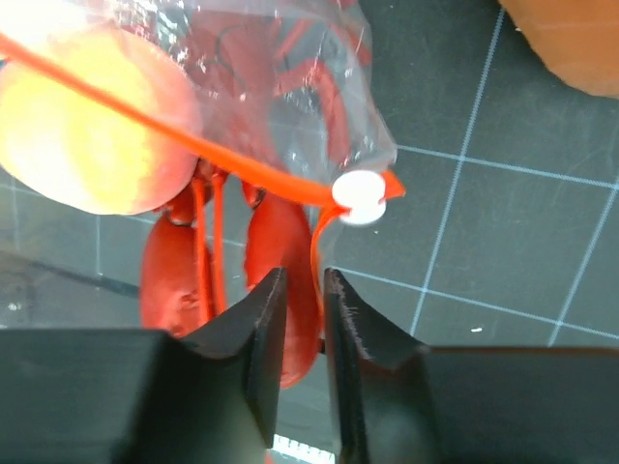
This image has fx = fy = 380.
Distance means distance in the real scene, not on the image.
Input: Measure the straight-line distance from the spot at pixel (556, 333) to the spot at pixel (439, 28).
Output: 0.246 m
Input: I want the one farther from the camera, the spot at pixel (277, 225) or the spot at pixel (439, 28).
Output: the spot at pixel (439, 28)
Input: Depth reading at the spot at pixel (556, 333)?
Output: 0.294 m
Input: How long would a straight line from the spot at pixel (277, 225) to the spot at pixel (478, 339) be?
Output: 0.238 m
